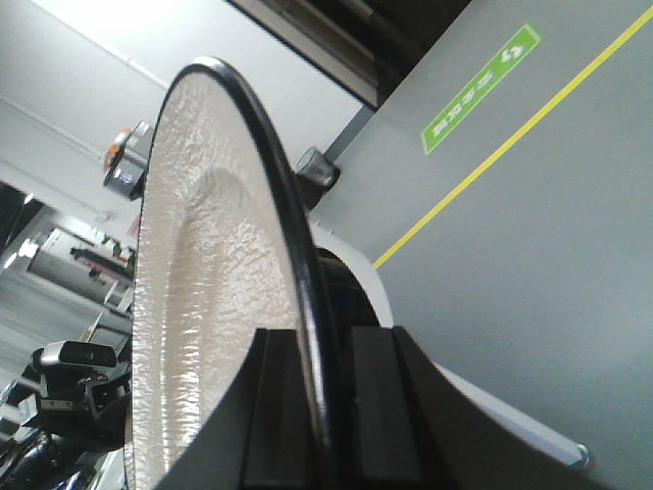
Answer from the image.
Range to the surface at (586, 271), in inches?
52
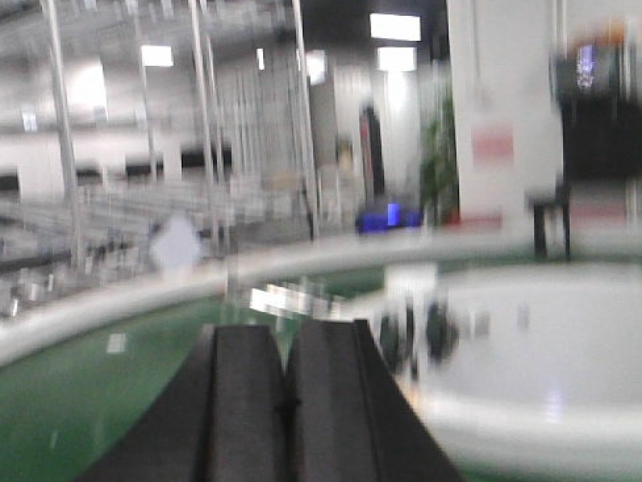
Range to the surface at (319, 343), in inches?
4
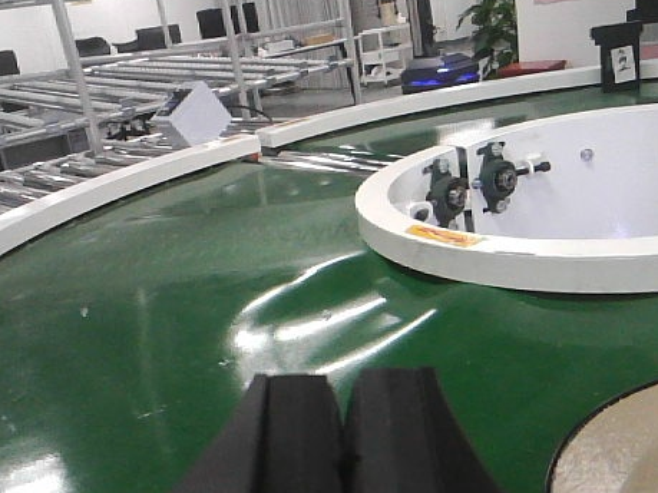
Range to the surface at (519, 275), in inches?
23
